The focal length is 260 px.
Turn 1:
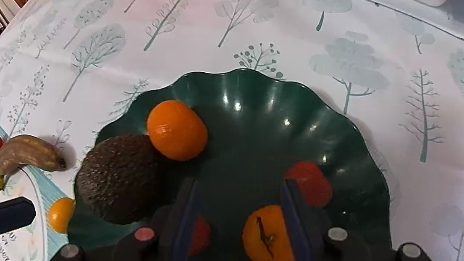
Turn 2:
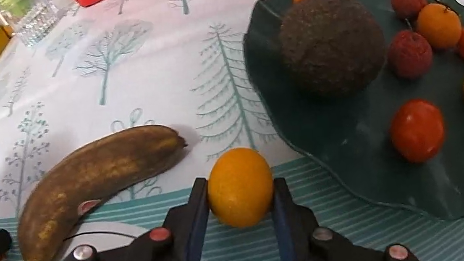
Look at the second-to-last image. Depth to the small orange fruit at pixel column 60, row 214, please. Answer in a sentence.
The camera is 17.0 cm from the small orange fruit at pixel column 60, row 214.
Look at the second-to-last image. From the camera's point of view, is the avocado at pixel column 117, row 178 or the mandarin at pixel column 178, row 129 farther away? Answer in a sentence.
The mandarin is the more distant one.
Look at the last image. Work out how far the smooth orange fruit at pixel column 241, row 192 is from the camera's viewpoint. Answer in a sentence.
That's 10.3 cm.
